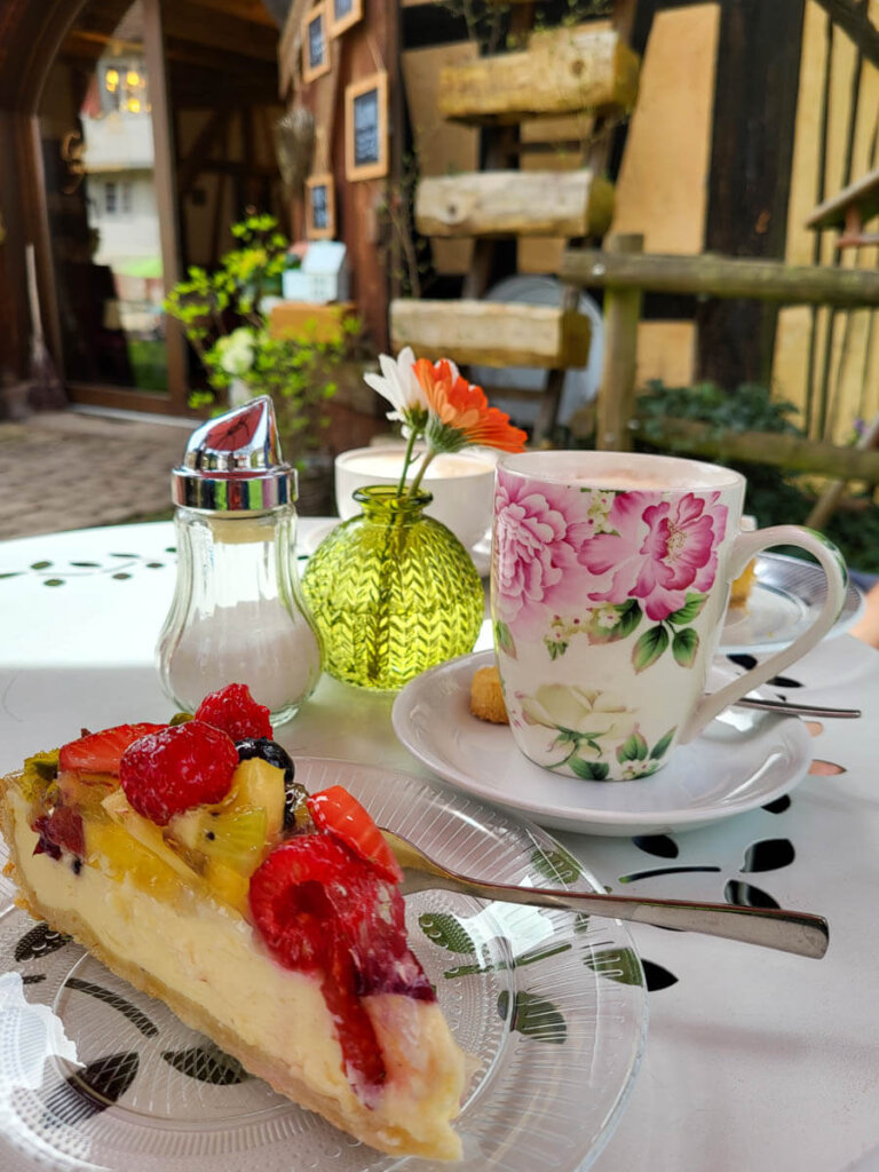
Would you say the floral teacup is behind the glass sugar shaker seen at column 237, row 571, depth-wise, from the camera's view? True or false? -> false
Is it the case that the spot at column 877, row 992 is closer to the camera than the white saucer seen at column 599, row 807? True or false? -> true
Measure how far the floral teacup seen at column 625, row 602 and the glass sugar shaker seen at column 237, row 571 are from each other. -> Roughly 15.9 cm in a straight line.
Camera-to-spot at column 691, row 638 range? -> I'd estimate 44.9 cm.
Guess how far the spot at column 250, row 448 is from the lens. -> I'd say 47.3 cm.
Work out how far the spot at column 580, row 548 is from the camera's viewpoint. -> It's roughly 43.7 cm from the lens.
